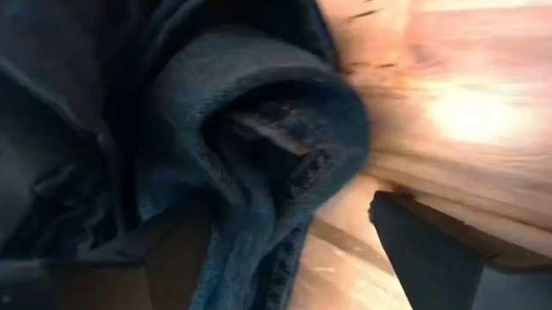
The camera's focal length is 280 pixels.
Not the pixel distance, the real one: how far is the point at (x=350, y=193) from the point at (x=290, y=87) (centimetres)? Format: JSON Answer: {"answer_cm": 5.2}
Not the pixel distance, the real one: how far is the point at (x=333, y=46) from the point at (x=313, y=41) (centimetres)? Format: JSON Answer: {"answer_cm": 0.9}
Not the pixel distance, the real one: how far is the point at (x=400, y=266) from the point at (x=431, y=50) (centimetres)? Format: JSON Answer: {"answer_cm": 7.3}
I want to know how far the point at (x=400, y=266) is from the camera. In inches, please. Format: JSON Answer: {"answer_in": 3.6}
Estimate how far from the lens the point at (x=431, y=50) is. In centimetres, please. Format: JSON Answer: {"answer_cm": 9.6}
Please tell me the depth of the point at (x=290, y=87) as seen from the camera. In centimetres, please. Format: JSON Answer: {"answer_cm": 10.2}
